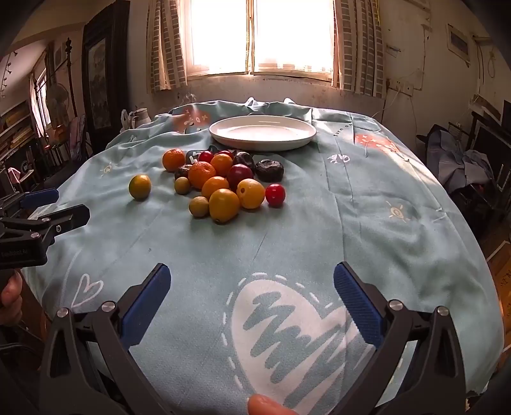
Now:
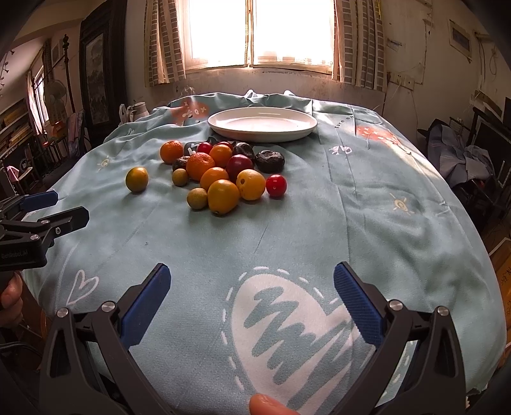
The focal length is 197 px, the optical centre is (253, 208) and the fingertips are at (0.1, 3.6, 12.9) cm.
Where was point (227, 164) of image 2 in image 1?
[228, 174]
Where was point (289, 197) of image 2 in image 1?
[287, 205]
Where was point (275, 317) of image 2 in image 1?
[272, 320]
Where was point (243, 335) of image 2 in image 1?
[242, 337]
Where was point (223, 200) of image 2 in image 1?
[223, 209]
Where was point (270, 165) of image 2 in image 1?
[270, 174]
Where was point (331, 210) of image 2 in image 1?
[327, 219]
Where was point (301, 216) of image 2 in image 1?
[299, 225]
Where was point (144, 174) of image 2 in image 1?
[147, 182]
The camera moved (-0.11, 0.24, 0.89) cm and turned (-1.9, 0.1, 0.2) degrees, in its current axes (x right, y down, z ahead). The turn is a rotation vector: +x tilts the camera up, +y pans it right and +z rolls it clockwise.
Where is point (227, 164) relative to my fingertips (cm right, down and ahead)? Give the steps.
Match in image 1: (228, 174)
Lens distortion: small
Corrected for the turn = (228, 174) rotated by (1.9, -0.1, -0.2) degrees = (227, 167)
Shift in y = 167 - 164 = 3 px, too small to triangulate
Estimated depth ≈ 27.2 cm
Right of the camera = (x - centre x) * depth / focal length = (227 - 253) * 27.2 / 197 = -3.6 cm
Down from the camera = (y - centre y) * depth / focal length = (164 - 208) * 27.2 / 197 = -6.1 cm
From the fingertips = (right, down, depth) - fingertips = (-3.6, -6.1, 27.2) - (0.1, 3.6, 12.9) = (-3.7, -9.7, 14.3) cm
Would closing now pinch that exact spot? no
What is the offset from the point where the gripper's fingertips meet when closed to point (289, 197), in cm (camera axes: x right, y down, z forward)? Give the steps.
Match in image 1: (287, 205)
Lens distortion: small
Corrected for the turn = (287, 205) rotated by (1.9, -0.1, -0.2) degrees = (287, 198)
Shift in x = 287 - 289 = -2 px, too small to triangulate
Estimated depth ≈ 24.9 cm
Right of the camera = (x - centre x) * depth / focal length = (289 - 253) * 24.9 / 197 = 4.6 cm
Down from the camera = (y - centre y) * depth / focal length = (197 - 208) * 24.9 / 197 = -1.4 cm
From the fingertips = (right, down, depth) - fingertips = (4.6, -1.4, 24.9) - (0.1, 3.6, 12.9) = (4.5, -5.0, 12.0) cm
Would closing now pinch that exact spot? no
